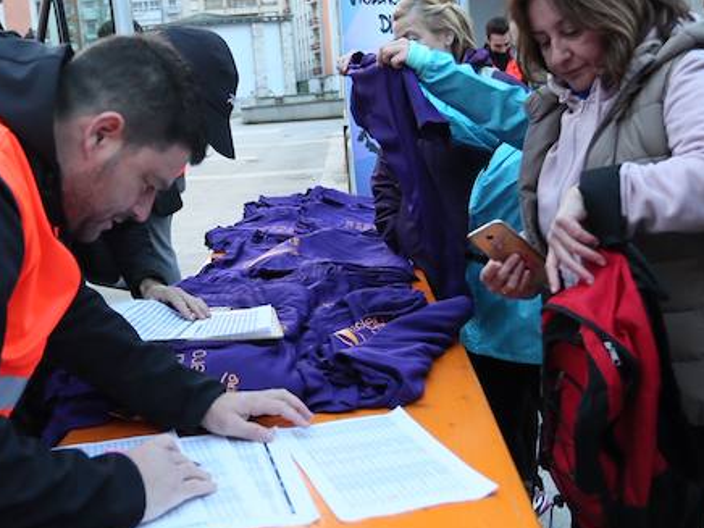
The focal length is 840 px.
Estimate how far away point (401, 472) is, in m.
1.411
